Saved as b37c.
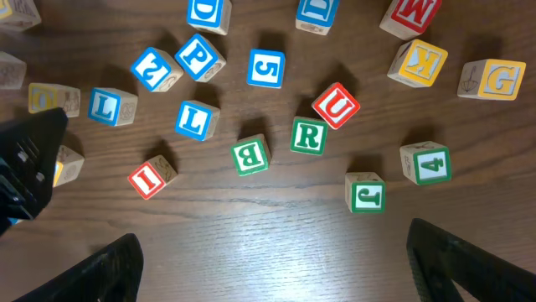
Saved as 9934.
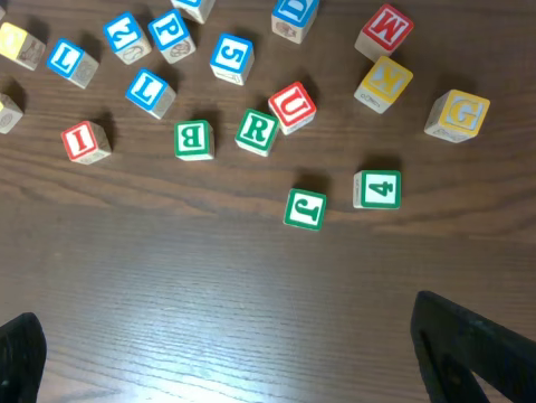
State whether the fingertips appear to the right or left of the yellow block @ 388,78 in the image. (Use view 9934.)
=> left
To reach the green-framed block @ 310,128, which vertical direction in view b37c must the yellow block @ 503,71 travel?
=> down
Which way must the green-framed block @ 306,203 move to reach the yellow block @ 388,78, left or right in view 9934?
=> right
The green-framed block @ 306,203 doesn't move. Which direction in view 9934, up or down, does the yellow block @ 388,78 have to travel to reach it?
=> down
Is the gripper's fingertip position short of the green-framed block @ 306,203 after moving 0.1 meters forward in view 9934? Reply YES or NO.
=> YES
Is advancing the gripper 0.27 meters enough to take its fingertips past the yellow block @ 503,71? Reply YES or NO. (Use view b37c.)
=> YES
